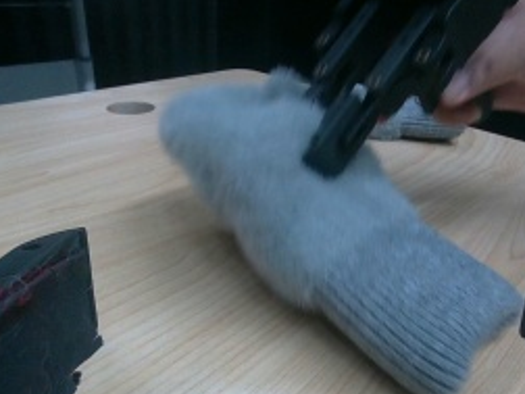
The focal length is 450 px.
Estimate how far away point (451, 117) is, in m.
0.250
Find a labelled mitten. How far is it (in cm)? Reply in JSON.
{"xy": [338, 244], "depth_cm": 19.0}
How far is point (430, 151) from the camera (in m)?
0.421
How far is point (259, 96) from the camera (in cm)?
23.0
